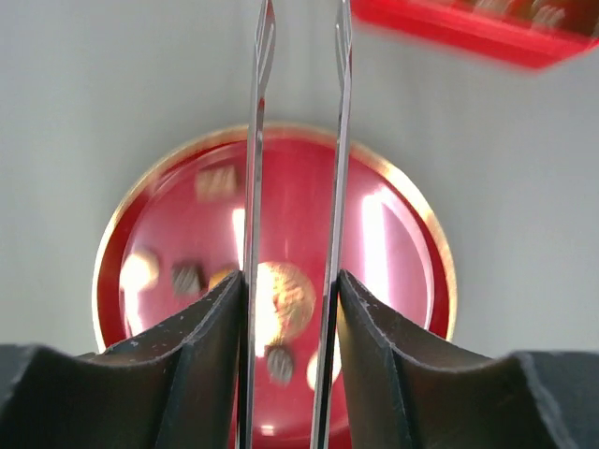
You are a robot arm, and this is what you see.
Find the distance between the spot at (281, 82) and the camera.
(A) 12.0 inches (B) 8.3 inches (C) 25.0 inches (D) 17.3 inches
A
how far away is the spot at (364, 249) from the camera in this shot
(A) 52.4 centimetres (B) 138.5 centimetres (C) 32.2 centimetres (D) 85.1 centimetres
C
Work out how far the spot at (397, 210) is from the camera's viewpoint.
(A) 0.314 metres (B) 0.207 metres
A
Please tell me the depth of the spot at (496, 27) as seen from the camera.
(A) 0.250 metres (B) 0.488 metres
A
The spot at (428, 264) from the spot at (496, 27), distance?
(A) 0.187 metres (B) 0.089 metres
A
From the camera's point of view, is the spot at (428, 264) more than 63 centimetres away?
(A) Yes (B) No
B
